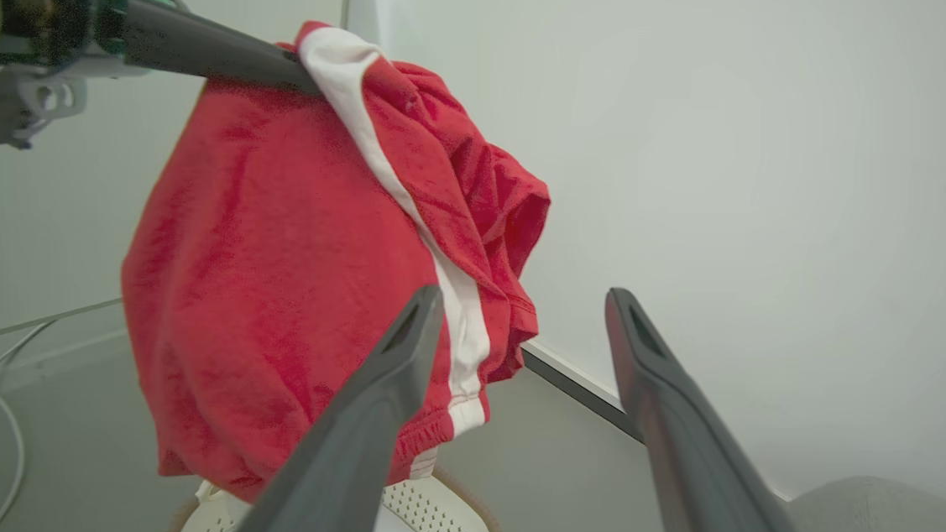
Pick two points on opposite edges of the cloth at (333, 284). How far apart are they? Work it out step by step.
Real span: about 18.5 cm
Opposite edges: (233, 492), (435, 75)
Apparent span = sqrt((435 - 233)^2 + (492 - 75)^2) = 463 px
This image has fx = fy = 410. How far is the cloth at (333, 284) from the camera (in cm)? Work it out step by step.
Depth = focal length * real span / apparent span = 410 * 18.5 / 463 = 16.4 cm
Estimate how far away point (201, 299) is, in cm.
14.3
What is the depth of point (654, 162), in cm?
66.9
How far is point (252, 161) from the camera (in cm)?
15.2
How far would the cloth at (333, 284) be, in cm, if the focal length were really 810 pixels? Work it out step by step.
Depth = focal length * real span / apparent span = 810 * 18.5 / 463 = 32.4 cm
